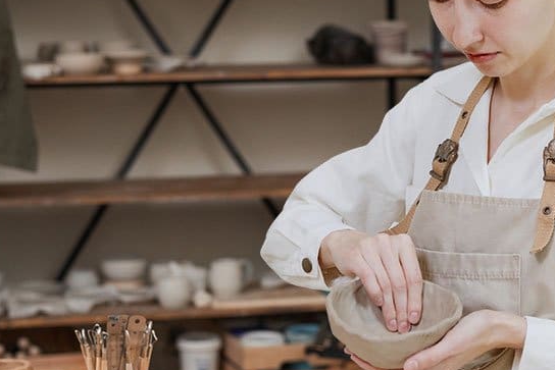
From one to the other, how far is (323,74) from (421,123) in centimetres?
222

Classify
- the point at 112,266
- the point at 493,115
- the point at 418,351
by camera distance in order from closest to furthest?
the point at 418,351, the point at 493,115, the point at 112,266

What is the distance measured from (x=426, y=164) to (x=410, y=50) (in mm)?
2477

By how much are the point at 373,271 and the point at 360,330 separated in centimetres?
11

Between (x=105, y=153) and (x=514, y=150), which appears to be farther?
(x=105, y=153)

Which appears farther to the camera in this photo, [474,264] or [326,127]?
[326,127]

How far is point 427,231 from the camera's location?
180 centimetres

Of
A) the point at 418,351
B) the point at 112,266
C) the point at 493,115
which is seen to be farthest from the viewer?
the point at 112,266

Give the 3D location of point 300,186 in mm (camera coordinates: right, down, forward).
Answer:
(38, 2, 2102)

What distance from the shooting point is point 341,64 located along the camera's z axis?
14.2 feet

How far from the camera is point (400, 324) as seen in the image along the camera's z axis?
5.33 ft

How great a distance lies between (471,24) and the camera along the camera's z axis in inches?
65.3

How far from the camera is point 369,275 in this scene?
1669mm

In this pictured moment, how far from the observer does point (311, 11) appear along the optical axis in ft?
15.1

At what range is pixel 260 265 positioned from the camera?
4.66 meters

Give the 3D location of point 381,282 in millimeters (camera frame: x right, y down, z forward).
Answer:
(135, 127, 1655)

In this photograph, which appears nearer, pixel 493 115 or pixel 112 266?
pixel 493 115

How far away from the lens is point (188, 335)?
14.1ft

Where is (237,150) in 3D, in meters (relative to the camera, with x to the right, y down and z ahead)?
(-0.14, -0.13, 4.61)

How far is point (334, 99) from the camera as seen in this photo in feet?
15.3

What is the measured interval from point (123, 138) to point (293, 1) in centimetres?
78

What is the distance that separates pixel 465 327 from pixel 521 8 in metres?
0.42

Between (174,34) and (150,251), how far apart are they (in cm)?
79
